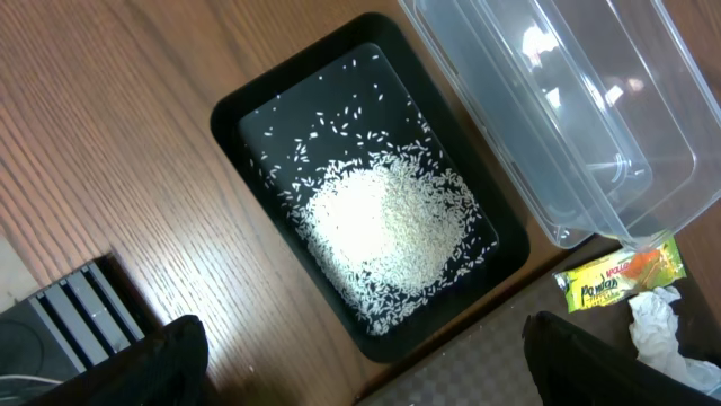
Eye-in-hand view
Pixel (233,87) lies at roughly 0.336 meters from the camera.
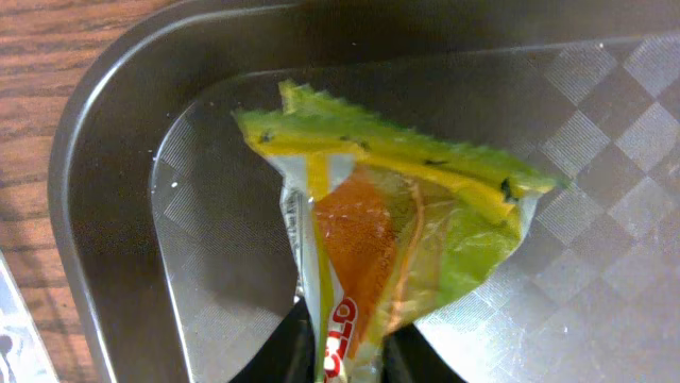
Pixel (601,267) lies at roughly 0.092 meters from the camera.
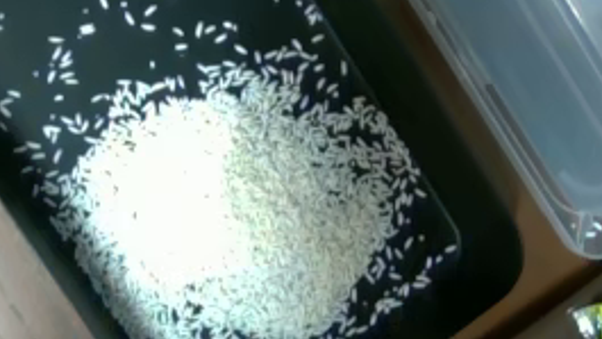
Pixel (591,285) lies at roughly 0.412 meters from the camera.
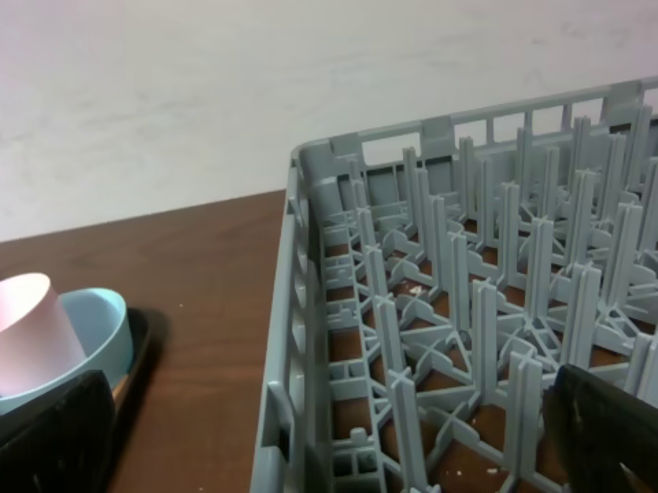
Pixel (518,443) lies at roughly 0.214 meters from the camera.
